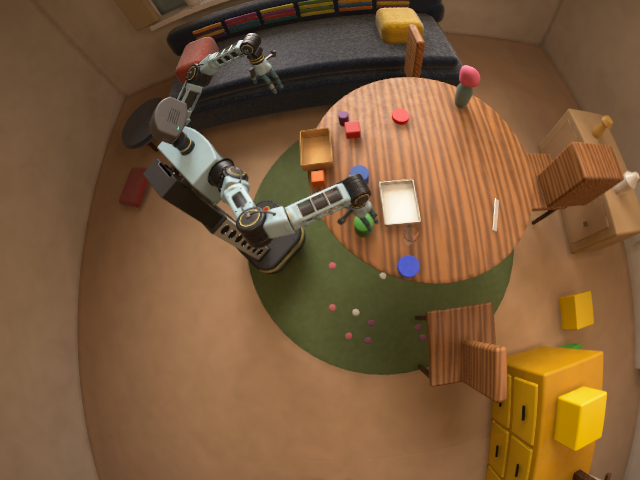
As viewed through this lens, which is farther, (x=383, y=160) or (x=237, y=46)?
(x=383, y=160)

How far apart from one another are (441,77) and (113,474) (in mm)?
5290

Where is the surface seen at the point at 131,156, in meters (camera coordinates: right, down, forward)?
(-2.288, -1.014, 2.786)

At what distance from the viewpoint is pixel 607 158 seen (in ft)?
3.354

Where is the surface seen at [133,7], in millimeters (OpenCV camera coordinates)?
(-1983, -2472, 1784)

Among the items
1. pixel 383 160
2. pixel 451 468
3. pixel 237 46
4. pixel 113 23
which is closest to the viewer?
pixel 237 46

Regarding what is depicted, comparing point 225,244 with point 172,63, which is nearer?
point 225,244

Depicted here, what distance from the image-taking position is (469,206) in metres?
1.251

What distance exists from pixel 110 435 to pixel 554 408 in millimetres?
3862

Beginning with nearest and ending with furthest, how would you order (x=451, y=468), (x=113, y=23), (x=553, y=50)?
(x=451, y=468) < (x=113, y=23) < (x=553, y=50)

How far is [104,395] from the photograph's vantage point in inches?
80.69

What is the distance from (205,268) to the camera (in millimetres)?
2235

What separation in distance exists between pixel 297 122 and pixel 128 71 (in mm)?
2755

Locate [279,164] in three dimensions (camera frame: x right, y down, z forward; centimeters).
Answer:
(-35.2, -65.7, 237.4)

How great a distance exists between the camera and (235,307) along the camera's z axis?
2108mm

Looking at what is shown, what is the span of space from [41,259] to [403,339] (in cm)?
357.4

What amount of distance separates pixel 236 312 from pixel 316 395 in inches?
34.80

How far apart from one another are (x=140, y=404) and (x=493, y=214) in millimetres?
3181

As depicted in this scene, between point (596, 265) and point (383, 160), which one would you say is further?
point (596, 265)

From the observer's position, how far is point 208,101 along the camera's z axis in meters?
2.218

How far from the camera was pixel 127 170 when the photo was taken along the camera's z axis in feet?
8.967

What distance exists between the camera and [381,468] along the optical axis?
1.604 m

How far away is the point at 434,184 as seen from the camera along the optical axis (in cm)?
130.8
